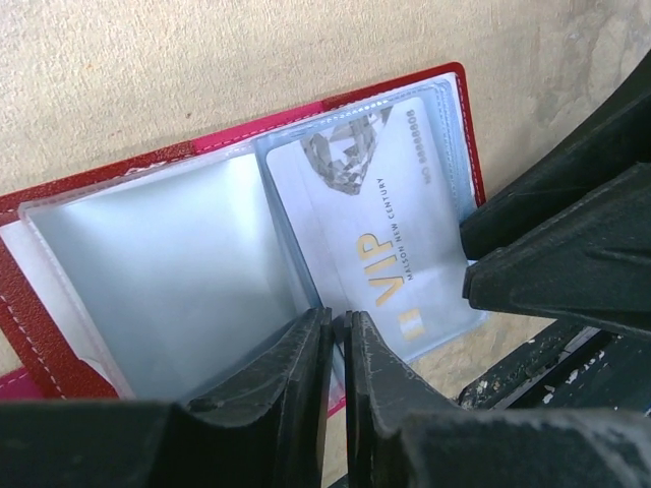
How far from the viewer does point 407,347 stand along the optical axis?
157mm

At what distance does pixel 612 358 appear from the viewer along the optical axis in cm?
23.8

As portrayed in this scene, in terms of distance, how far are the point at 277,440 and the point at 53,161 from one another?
9.6 cm

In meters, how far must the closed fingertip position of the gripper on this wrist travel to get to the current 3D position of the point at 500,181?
0.095

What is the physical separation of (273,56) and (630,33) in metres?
0.193

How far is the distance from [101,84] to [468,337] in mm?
163

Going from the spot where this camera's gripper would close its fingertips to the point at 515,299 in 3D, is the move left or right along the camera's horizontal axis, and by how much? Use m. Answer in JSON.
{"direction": "right", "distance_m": 0.053}

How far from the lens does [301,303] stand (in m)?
0.140

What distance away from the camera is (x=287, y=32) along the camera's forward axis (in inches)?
5.32

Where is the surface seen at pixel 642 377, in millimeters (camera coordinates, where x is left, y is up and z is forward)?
(-197, -83, 253)

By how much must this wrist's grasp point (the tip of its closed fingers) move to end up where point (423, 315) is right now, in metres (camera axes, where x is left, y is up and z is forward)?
(-0.032, -0.001, 0.009)

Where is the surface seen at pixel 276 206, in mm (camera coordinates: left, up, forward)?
(14, 11, 132)

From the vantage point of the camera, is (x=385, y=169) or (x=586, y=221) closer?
(x=586, y=221)

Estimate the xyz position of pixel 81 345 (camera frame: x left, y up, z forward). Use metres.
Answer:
(0.063, -0.026, 0.118)

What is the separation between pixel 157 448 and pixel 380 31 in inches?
5.86

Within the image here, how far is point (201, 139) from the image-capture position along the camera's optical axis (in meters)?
0.128

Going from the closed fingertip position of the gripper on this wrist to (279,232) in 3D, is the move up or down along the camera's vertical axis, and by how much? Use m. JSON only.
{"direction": "up", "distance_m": 0.029}

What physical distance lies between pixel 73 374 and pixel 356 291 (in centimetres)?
8.3

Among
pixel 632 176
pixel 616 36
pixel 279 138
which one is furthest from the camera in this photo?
pixel 616 36

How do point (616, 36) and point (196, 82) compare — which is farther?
point (616, 36)

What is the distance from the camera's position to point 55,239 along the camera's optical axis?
11.1cm

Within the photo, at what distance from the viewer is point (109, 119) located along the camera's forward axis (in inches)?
4.66

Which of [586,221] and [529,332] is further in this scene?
[529,332]

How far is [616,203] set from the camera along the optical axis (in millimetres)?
107

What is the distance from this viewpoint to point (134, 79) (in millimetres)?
119

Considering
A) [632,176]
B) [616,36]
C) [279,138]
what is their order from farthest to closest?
[616,36] → [279,138] → [632,176]
